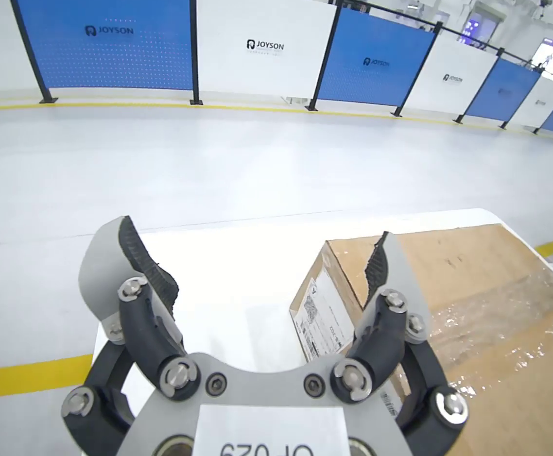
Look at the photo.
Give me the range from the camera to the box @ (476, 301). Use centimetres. Somewhere near 23.9 centimetres.
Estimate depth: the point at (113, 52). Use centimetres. Estimated at 189.4 centimetres.
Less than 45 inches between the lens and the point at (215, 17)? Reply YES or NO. NO.
